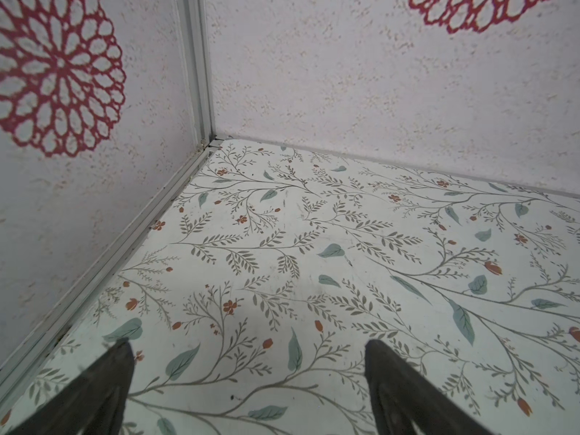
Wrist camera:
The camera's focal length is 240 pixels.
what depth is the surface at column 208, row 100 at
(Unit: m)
It's about 0.460 m away.
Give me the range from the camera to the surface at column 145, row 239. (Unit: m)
Estimated at 0.274 m.
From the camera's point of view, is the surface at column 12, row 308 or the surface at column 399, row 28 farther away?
The surface at column 399, row 28 is deeper.
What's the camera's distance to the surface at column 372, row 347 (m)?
Close to 0.093 m.
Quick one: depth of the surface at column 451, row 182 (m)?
Approximately 0.419 m.
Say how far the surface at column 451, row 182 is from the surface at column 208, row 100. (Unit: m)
Somewhere around 0.442 m.
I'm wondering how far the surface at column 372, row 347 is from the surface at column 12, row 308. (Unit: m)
It's about 0.329 m.
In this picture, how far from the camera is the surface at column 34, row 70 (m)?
About 0.187 m from the camera.
